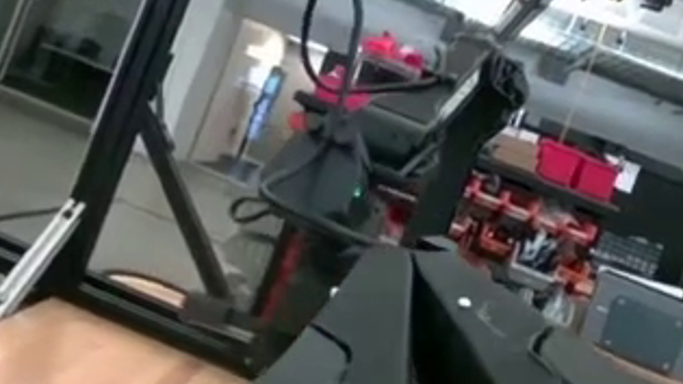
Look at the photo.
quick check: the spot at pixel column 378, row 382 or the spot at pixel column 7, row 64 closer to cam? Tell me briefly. The spot at pixel column 378, row 382.
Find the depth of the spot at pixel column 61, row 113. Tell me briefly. Around 4.60m.
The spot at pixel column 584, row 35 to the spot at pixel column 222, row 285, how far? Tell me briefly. About 3.97m.
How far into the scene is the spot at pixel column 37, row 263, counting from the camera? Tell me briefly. Close to 0.70m.
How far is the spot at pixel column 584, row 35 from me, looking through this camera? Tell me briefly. Roughly 4.23m from the viewpoint.
